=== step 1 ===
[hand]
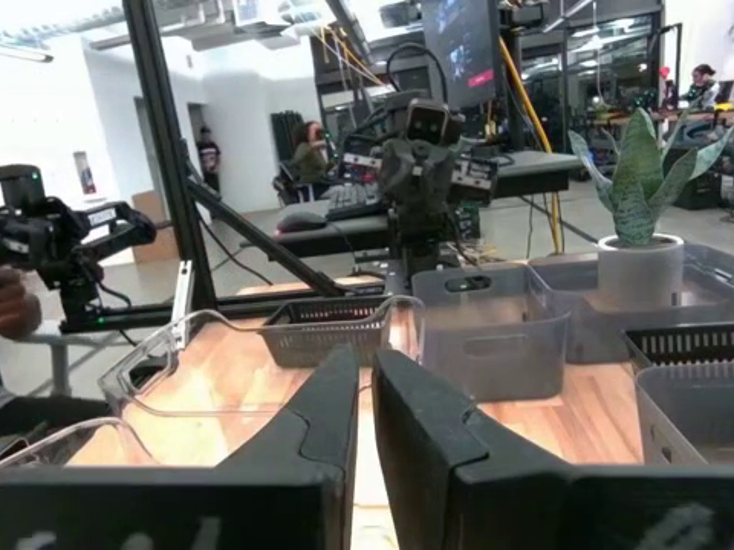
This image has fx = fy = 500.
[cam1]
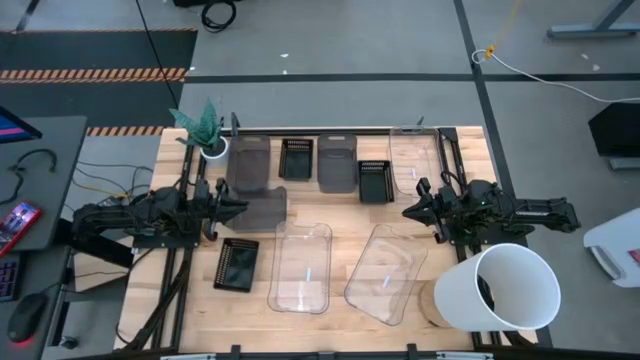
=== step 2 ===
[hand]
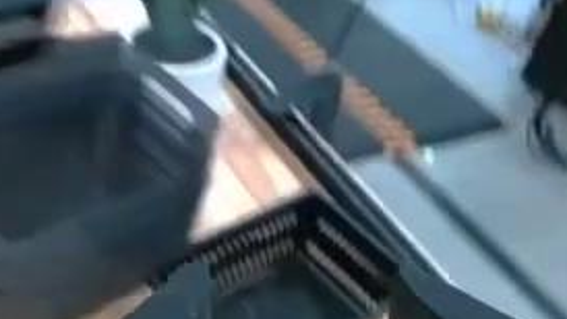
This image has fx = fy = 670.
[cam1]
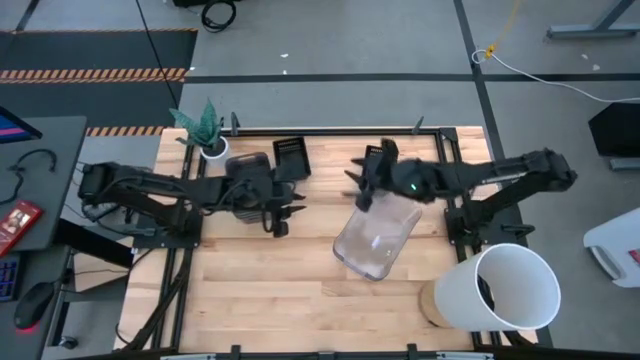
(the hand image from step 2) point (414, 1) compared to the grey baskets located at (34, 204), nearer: The grey baskets located at (34, 204).
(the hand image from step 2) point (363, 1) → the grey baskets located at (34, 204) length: 274cm.
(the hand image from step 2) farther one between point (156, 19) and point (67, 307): Point (156, 19).
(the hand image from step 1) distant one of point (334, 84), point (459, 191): Point (334, 84).
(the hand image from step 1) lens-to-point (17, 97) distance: 416cm.
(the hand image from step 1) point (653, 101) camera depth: 449cm.
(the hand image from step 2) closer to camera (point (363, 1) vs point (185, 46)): Point (185, 46).
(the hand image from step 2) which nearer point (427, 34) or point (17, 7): Point (17, 7).
